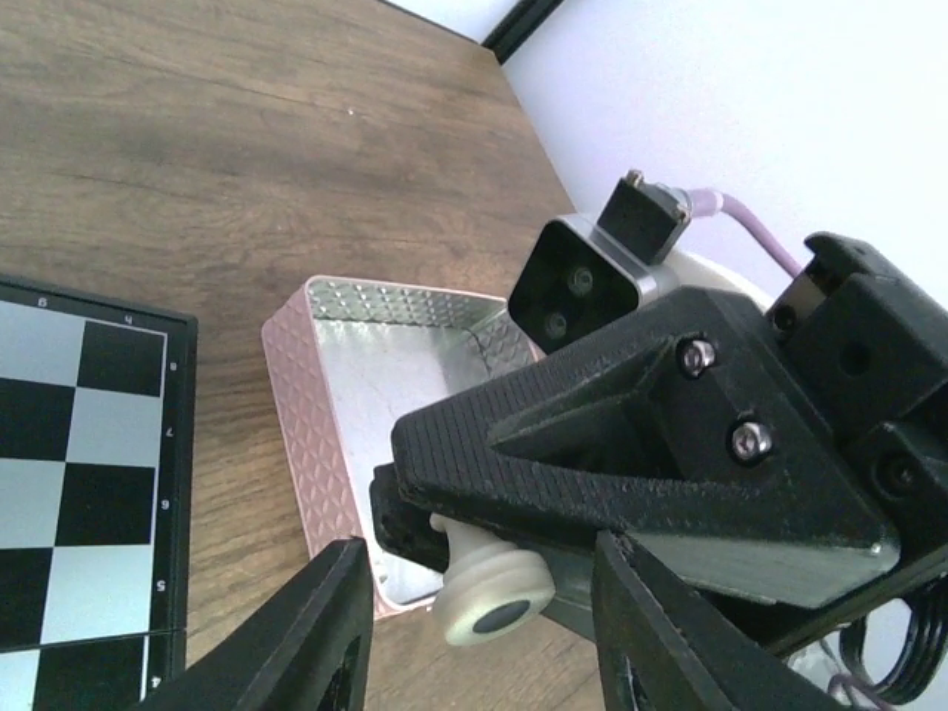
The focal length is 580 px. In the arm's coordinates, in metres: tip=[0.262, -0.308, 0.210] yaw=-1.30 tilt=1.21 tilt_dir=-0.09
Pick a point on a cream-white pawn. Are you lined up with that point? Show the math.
Cream-white pawn: pixel (498, 584)
Where the gripper would land if lowered vertically: (483, 572)
Error right in the picture ≈ -0.002 m
Error up in the picture ≈ -0.004 m
Picture right, in the arm's axes = (cos(yaw), sin(yaw)) = (cos(-1.30), sin(-1.30)) = (0.267, -0.964)
Picture up, in the arm's axes = (-sin(yaw), cos(yaw)) = (0.964, 0.267)
Move = error right × picture right + error up × picture up = -0.002 × (0.267, -0.964) + (-0.004) × (0.964, 0.267) = (-0.004, 0.001) m
Target = tip + move = (0.262, -0.308) + (-0.004, 0.001) = (0.258, -0.307) m
Distance to move = √((-0.004)² + 0.001²) = 0.004 m
Lined up (within 0.02 m)? 0.004 < 0.02, so yes
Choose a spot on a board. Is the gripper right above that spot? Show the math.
Board: pixel (97, 371)
Where the gripper would land if lowered vertically: (483, 572)
Error right in the picture ≈ -0.051 m
Error up in the picture ≈ 0.111 m
Picture right, in the arm's axes = (cos(yaw), sin(yaw)) = (cos(-1.30), sin(-1.30)) = (0.267, -0.964)
Picture up, in the arm's axes = (-sin(yaw), cos(yaw)) = (0.964, 0.267)
Move = error right × picture right + error up × picture up = -0.051 × (0.267, -0.964) + 0.111 × (0.964, 0.267) = (0.093, 0.079) m
Target = tip + move = (0.262, -0.308) + (0.093, 0.079) = (0.355, -0.229) m
Distance to move = √(0.093² + 0.079²) = 0.122 m
Lined up (within 0.02 m)? 0.122 ≥ 0.02, so no
